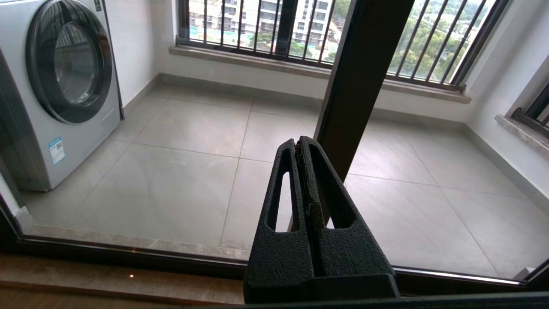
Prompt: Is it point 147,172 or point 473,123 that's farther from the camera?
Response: point 473,123

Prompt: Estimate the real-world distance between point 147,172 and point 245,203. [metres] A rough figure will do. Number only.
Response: 0.5

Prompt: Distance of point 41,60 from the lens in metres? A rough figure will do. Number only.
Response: 0.9

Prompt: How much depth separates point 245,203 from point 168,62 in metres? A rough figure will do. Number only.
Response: 0.8

